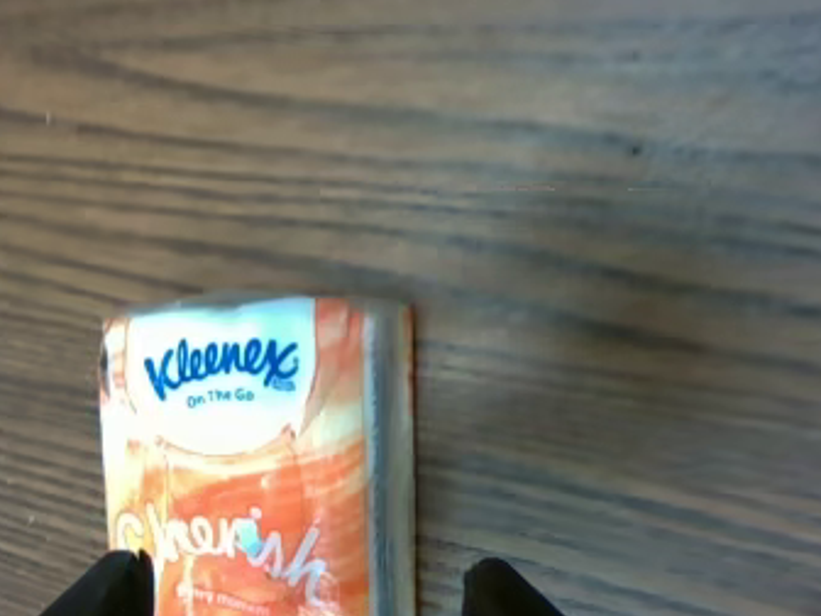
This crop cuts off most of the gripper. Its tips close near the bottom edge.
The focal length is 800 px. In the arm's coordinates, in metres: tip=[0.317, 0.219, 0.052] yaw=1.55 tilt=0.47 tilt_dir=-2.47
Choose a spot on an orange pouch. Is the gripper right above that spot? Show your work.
Orange pouch: pixel (257, 389)
Going straight down, the gripper lands at: (385, 501)
Error right in the picture ≈ -0.020 m
Error up in the picture ≈ 0.018 m
Picture right, in the arm's axes = (cos(yaw), sin(yaw)) = (cos(1.55), sin(1.55)) = (0.021, 1.000)
Picture up, in the arm's axes = (-sin(yaw), cos(yaw)) = (-1.000, 0.021)
Move = error right × picture right + error up × picture up = -0.020 × (0.021, 1.000) + 0.018 × (-1.000, 0.021) = (-0.018, -0.020) m
Goal = tip + move = (0.317, 0.219) + (-0.018, -0.020) = (0.299, 0.199) m
Length of the move = √((-0.018)² + (-0.020)²) = 0.027 m
Lined up (within 0.02 m)? 0.027 ≥ 0.02, so no
